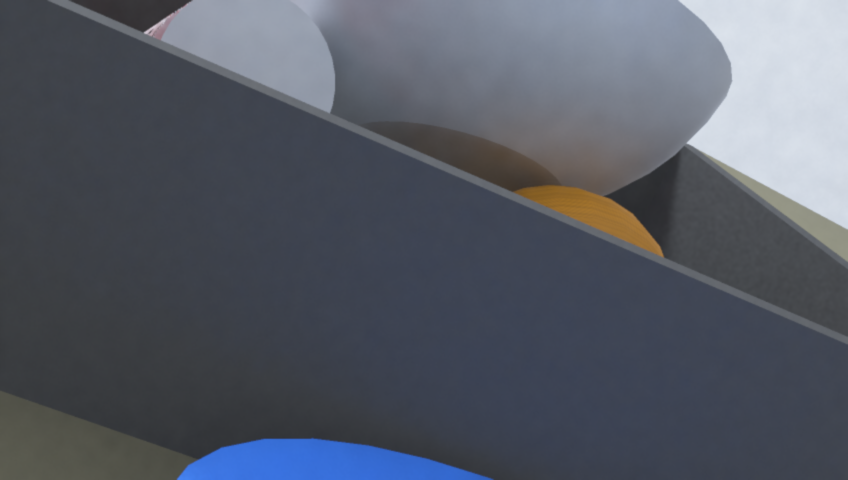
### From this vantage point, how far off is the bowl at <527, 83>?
Estimated at 18.8 inches.

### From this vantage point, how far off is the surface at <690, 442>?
Estimated at 16.2 inches.

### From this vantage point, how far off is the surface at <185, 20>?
Estimated at 18.5 inches.

